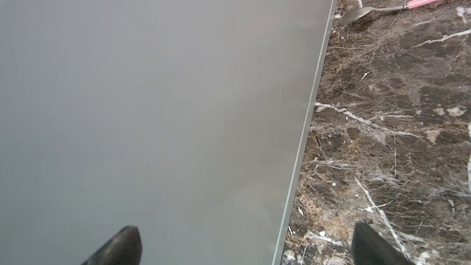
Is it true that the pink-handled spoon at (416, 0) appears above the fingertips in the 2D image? yes
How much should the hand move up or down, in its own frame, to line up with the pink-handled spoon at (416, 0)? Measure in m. 0.064 meters up
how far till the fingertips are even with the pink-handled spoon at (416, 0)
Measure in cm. roughly 29.9 centimeters
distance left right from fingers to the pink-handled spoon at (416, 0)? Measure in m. 0.252 meters right
